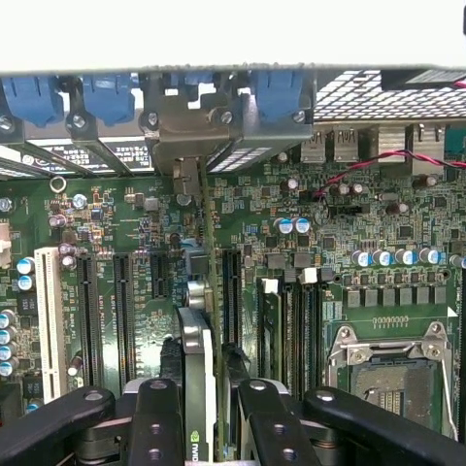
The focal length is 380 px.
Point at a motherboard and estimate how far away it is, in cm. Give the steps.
Pixel: (334, 291)
Opposite edges: (10, 267), (461, 295)
Size in the image = √((461 − 10)² + (295 − 267)²) = 452 px
True size ≈ 26.4 cm
Depth = focal length × true size / size in the image = 380 × 26.4 / 452 = 22.2 cm
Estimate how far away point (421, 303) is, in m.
0.224
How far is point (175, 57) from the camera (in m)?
0.065
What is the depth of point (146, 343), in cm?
22.1
